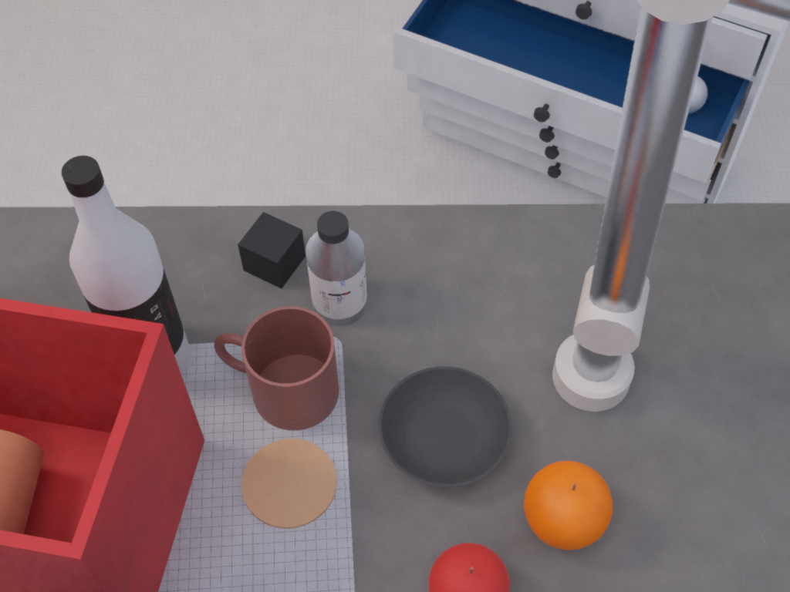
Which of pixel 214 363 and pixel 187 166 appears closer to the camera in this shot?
pixel 214 363

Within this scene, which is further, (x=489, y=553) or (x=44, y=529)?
(x=44, y=529)

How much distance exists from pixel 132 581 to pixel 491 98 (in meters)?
1.186

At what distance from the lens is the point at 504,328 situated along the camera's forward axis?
113.7 centimetres

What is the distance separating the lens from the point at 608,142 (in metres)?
1.816

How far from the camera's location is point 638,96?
742 millimetres

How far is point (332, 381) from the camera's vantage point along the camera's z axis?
104.2cm

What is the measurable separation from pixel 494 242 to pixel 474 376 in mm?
189

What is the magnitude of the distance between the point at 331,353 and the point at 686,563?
0.380 meters

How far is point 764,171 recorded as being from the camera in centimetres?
221.0

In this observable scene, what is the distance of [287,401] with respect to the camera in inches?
40.21

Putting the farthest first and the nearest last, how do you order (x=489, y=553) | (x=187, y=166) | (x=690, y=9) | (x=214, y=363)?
(x=187, y=166)
(x=214, y=363)
(x=489, y=553)
(x=690, y=9)

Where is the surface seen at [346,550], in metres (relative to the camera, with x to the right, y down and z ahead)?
(-0.045, 0.236, 1.006)

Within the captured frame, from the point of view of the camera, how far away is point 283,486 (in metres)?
1.037

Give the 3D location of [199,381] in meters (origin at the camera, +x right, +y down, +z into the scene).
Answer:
(-0.198, 0.087, 1.103)

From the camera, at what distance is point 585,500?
3.139ft

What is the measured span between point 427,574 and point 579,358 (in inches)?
9.87
